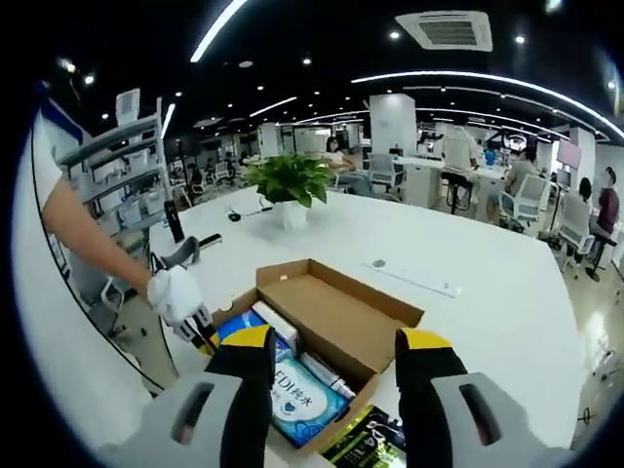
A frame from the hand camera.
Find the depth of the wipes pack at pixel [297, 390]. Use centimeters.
22.6
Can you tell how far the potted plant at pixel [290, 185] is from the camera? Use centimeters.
75.9
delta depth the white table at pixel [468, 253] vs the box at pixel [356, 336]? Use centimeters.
29.1
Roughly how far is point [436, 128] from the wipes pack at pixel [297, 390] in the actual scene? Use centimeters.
622.6
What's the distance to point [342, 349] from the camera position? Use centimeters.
25.9
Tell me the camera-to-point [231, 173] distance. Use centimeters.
521.3
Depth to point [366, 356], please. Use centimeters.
25.4
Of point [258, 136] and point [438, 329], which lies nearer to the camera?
point [438, 329]
